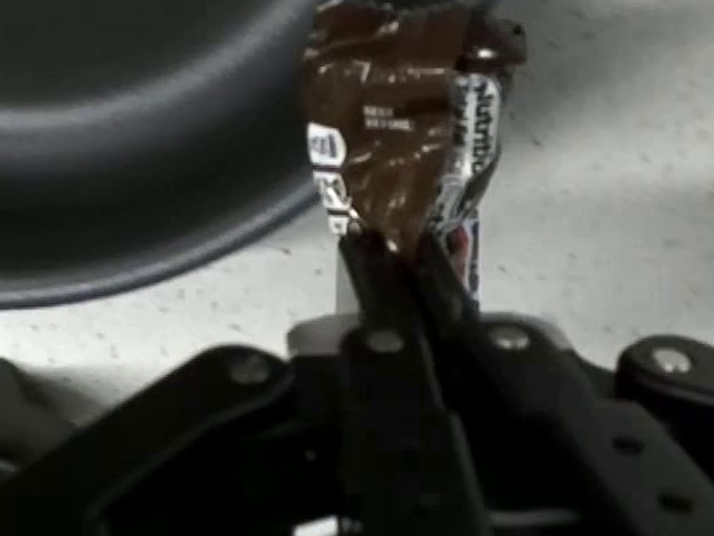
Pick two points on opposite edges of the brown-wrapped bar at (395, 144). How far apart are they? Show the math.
True size: about 3.7 cm
Endpoints: (378, 232), (424, 7)
Size in pixels = sqrt((424 - 378)^2 + (232 - 7)^2) = 230 px
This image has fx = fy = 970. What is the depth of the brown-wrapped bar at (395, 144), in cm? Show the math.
Distance from the camera = focal length * true size / size in pixels = 970 * 3.7 / 230 = 15.6 cm
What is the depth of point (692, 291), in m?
0.279
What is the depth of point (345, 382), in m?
0.111
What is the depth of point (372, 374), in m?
0.112
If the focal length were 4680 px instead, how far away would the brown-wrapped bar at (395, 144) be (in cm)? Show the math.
Distance from the camera = focal length * true size / size in pixels = 4680 * 3.7 / 230 = 75.3 cm
